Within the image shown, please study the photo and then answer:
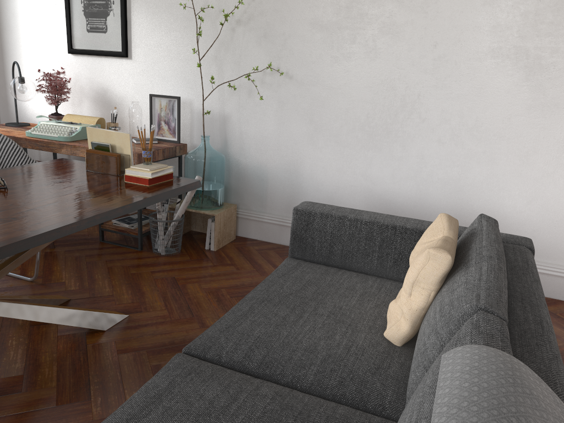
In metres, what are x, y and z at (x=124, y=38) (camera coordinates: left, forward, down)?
(1.32, 4.09, -1.54)

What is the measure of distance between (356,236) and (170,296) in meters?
1.21

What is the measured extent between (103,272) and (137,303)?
0.52 m

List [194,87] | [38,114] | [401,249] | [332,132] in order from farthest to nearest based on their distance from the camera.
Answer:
[38,114] → [194,87] → [332,132] → [401,249]

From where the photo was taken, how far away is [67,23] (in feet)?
14.0

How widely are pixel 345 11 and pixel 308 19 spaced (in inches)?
10.6

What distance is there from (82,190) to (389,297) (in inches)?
61.2

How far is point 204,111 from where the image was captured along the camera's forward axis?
401 centimetres

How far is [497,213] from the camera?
337 centimetres

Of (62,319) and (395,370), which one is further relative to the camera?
(62,319)

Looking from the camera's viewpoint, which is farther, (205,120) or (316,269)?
(205,120)

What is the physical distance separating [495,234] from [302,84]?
2077 millimetres

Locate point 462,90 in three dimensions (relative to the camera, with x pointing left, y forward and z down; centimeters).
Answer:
(-120, 325, -88)

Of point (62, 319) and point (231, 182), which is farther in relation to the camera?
point (231, 182)

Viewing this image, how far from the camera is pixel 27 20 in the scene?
4456 mm

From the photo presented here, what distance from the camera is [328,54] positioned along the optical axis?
11.6 feet

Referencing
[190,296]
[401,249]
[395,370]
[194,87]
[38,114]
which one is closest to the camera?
[395,370]

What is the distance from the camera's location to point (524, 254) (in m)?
2.19

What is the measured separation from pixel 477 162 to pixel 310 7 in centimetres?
159

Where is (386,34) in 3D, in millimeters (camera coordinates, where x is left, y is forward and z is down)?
(-714, 3341, -1284)

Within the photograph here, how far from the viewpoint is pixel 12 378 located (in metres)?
2.15

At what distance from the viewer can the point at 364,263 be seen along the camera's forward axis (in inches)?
104

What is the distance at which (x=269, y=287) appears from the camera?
7.64 ft
